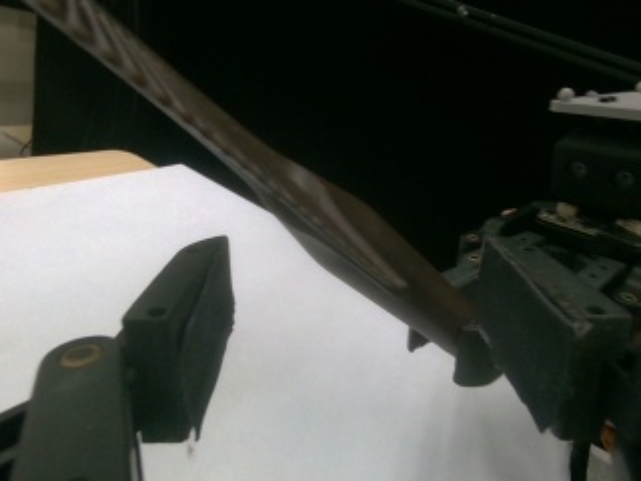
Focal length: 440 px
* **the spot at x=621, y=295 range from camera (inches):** 6.4
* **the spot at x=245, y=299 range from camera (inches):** 14.1
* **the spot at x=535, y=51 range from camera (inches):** 32.9
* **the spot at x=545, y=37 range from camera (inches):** 32.5
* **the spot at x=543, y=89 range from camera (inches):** 33.4
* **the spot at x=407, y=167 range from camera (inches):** 39.8
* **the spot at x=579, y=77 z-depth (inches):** 32.1
